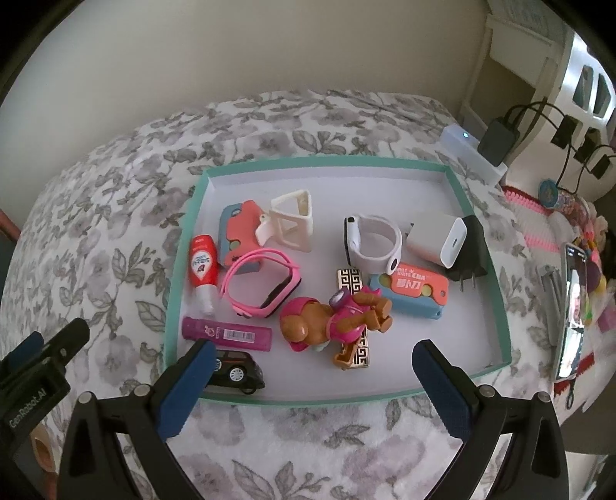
- How far from the camera would you say the purple tube at (227, 333) is? No need to be exact.
- The z-distance from the camera to the purple tube at (227, 333) is 18 cm.
- the black toy car at (235, 371) vs the pink watch at (258, 285), which is further away
- Given the black toy car at (235, 371) and the pink watch at (258, 285), the farther one from the lens is the pink watch.
- depth from camera for the teal-rimmed tray at (462, 194)
No need to be exact.
- The distance between the camera and the teal-rimmed tray at (462, 194) comes out to 22 cm.
- Estimate how far from the lens the white power strip at (474, 154) is. No need to be exact.
- The depth at the white power strip at (474, 154) is 26 cm.
- What is the direct line distance between the white charger at (439, 239) and the pink watch at (258, 285)? No need to be exact.
- As the crow flies, the white charger at (439, 239) to the pink watch at (258, 285) is 16 cm.
- Quick one: depth of the red-and-white bottle at (202, 265)? No need to be exact.
- The red-and-white bottle at (202, 265) appears at a camera distance of 20 cm.
